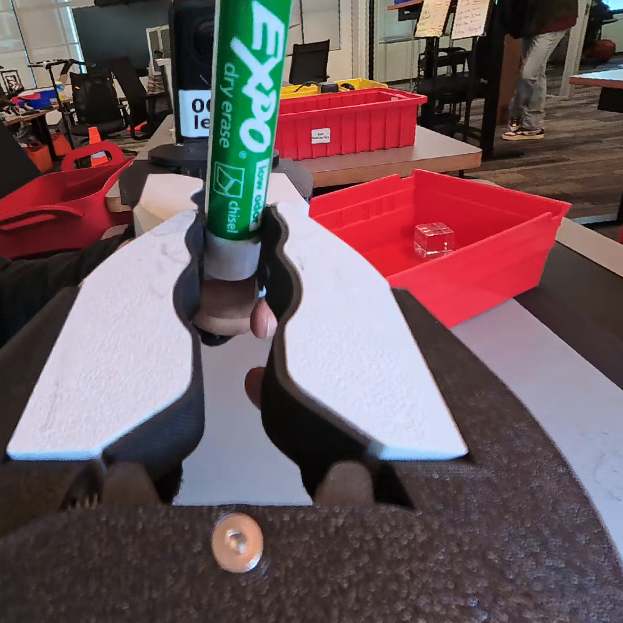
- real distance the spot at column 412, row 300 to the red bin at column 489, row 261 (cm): 38.6
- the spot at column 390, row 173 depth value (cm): 84.6
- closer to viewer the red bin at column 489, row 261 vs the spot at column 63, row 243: red bin at column 489, row 261
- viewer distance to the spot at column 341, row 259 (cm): 10.4
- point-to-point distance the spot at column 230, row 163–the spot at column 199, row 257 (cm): 3.1
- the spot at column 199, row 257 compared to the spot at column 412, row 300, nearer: spot at column 412, row 300
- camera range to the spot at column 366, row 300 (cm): 9.4
